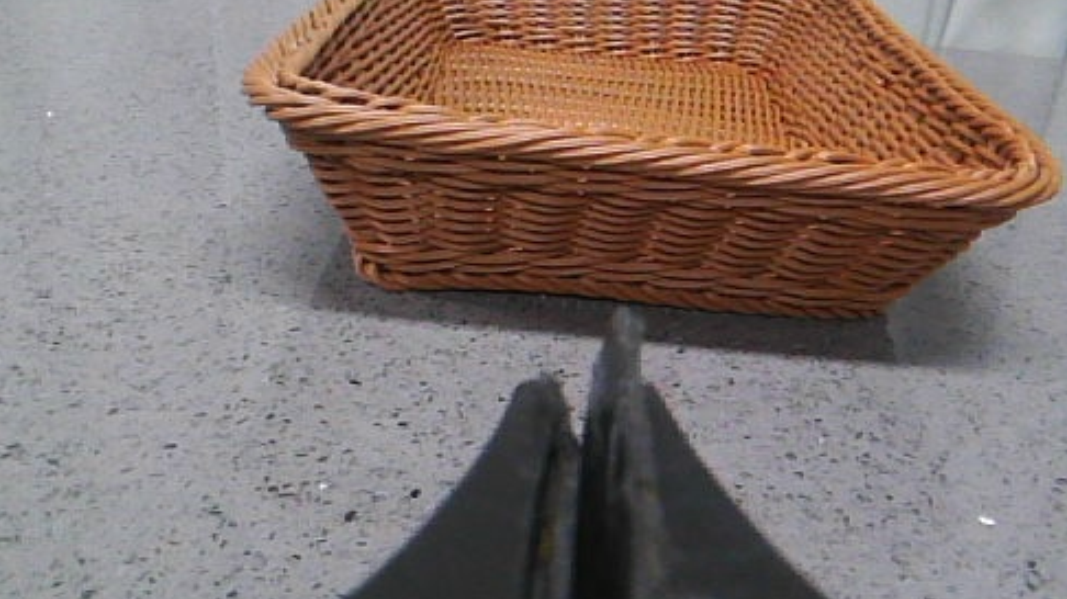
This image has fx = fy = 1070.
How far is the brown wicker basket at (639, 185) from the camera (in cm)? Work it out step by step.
Physical span ≈ 23.9 cm
Opposite edges: (246, 96), (1047, 150)
Span in pixels = √((1047 − 246)² + (150 − 96)²) = 803 px
Distance = focal length × physical span / span in pixels = 1070 × 23.9 / 803 = 31.8 cm
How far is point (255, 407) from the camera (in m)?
0.275
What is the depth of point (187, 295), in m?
0.325
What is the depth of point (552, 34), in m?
0.601
